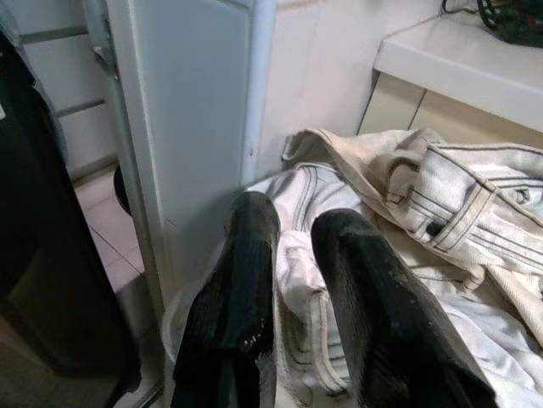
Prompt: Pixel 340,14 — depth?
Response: 23.8 cm

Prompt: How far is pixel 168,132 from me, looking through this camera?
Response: 29.7 cm

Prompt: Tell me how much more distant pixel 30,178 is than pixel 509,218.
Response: 14.0 cm

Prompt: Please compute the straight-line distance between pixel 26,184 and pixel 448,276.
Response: 36.5 cm

